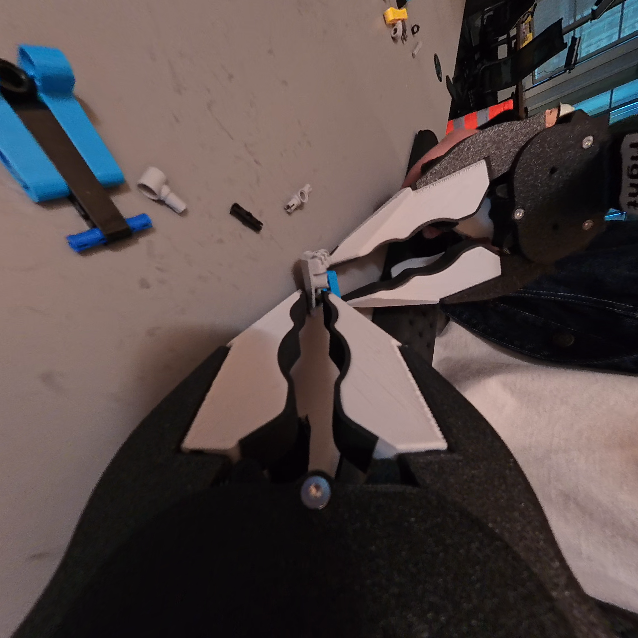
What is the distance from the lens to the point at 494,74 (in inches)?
107.63

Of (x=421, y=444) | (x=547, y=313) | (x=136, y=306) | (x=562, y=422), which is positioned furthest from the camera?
(x=547, y=313)

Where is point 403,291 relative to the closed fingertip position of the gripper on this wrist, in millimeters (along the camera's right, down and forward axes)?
(53, -3, 15)

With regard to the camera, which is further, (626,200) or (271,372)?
(626,200)

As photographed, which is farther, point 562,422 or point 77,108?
point 562,422

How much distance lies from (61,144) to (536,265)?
22.8 centimetres

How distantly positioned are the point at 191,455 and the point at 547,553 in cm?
7.2

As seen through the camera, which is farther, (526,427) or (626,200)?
(526,427)

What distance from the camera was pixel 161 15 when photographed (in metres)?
0.105

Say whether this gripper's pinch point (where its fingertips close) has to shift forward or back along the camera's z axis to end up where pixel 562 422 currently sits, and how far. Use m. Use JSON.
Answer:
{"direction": "forward", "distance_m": 0.080}

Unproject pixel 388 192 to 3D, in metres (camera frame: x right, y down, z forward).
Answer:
(0.066, -0.119, 0.252)

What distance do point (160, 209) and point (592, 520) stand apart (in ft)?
1.127

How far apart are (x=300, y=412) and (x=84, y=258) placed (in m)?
0.118

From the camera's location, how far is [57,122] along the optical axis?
7.5cm

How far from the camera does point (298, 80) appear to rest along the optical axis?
0.533 feet

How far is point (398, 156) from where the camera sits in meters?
0.271

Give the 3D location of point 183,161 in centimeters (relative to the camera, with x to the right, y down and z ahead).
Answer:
(-5.5, -6.4, 10.9)

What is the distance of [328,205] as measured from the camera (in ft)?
0.593

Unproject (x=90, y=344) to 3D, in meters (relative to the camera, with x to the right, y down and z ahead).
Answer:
(-0.072, 0.008, 0.084)

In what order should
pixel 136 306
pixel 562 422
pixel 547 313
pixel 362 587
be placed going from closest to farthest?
1. pixel 362 587
2. pixel 136 306
3. pixel 562 422
4. pixel 547 313

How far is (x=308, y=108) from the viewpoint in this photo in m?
0.169

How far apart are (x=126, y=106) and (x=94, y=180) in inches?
1.40

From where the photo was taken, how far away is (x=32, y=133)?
0.072 m

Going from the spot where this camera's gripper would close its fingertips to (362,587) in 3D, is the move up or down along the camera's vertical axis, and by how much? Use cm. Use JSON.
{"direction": "down", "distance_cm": 5.5}

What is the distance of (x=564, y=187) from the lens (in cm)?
14.6

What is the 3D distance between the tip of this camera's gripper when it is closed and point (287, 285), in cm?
1.9

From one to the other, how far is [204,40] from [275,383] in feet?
0.496
